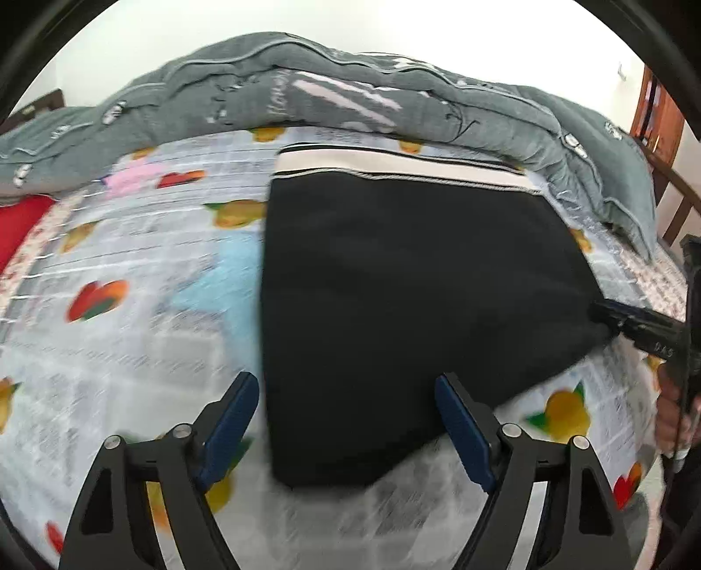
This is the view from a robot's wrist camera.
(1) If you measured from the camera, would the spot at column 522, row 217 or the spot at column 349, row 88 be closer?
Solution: spot at column 522, row 217
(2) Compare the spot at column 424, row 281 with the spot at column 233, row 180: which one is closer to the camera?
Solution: spot at column 424, row 281
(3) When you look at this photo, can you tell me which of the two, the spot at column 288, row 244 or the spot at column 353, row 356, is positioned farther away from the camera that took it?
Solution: spot at column 288, row 244
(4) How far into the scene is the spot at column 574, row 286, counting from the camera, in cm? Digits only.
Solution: 19
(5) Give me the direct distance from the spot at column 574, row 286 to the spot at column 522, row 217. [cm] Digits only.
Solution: 9
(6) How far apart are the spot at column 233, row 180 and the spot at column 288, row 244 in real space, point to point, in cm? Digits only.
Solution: 20
